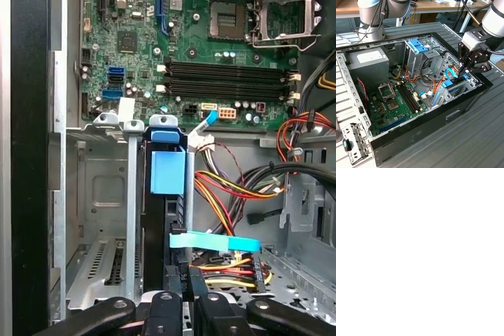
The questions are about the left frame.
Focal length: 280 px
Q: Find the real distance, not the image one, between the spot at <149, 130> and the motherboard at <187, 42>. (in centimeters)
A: About 18.1 cm.
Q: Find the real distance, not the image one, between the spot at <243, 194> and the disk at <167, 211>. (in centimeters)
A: About 11.8 cm.
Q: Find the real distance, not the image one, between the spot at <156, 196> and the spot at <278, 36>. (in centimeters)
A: About 24.4 cm.
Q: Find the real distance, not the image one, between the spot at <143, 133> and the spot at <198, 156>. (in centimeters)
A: About 15.9 cm.
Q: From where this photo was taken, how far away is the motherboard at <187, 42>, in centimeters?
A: About 30.6 cm.
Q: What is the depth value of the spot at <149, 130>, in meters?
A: About 0.170 m.
